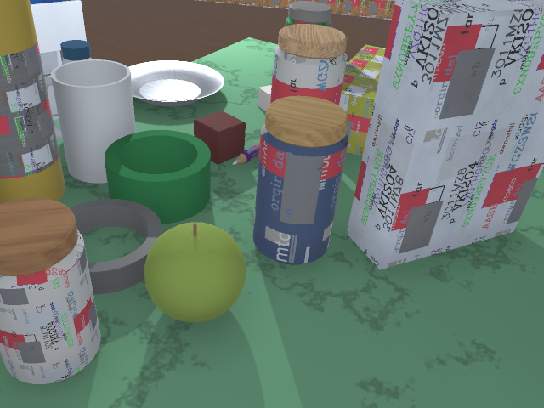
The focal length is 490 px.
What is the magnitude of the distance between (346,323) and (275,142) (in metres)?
0.15

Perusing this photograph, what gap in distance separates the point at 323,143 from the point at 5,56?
258 millimetres

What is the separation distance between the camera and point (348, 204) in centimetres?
51.8

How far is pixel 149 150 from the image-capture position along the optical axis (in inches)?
20.23

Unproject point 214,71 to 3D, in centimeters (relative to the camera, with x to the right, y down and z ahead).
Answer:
(-8.6, -19.9, 74.2)

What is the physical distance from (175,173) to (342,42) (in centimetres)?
20.2

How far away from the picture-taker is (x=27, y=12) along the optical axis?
39.0cm

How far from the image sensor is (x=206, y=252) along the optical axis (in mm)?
338

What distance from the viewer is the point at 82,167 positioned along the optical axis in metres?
0.50

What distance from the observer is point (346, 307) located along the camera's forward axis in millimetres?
398

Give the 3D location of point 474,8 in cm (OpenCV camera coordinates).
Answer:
(13.3, -12.8, 32.8)

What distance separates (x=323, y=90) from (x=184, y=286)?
25.3 centimetres

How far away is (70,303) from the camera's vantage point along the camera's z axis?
29.0 cm

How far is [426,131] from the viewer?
14.26 inches

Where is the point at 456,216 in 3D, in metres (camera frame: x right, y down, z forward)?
(0.162, 0.011, 0.440)

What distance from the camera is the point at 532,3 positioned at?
1.164 ft
